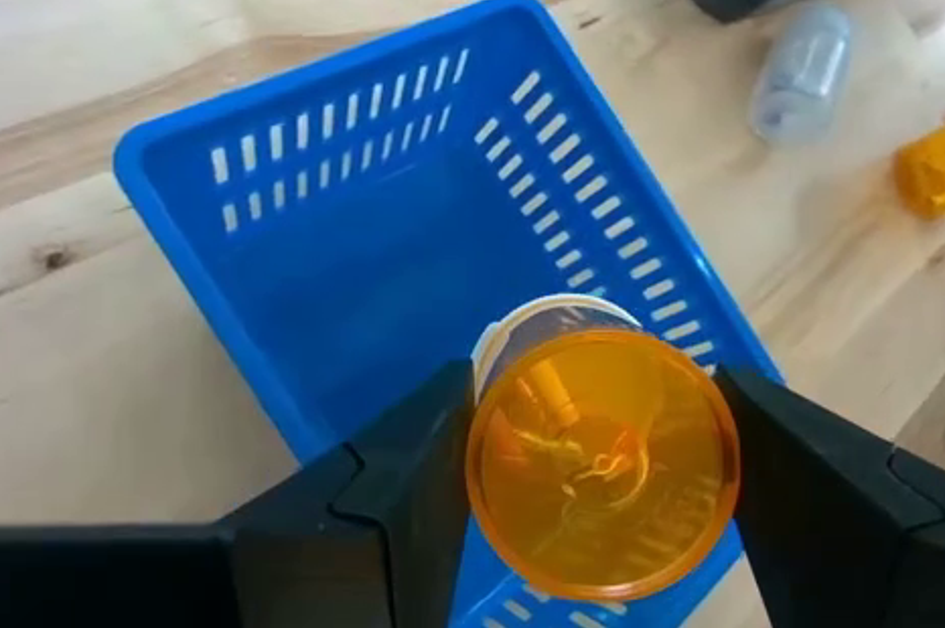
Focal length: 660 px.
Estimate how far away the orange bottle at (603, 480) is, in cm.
9.3
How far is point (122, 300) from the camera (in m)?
0.171
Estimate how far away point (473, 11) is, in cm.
16.7
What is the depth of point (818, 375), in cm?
26.4
